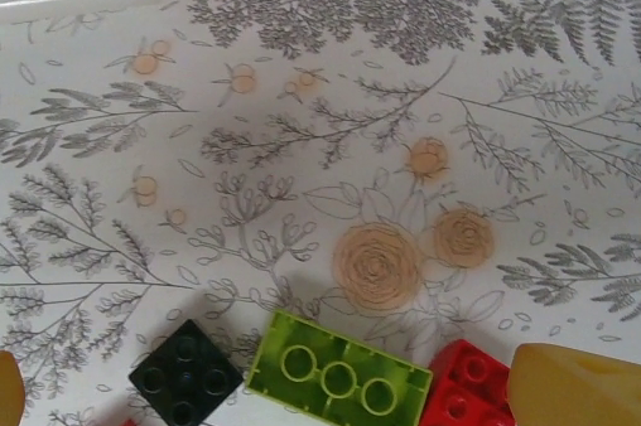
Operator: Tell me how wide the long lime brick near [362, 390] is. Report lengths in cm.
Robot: About 3.1 centimetres across.
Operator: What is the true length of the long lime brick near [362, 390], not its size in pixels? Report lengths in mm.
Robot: 63 millimetres end to end.
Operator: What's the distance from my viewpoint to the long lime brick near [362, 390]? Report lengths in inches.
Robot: Around 7.1 inches.
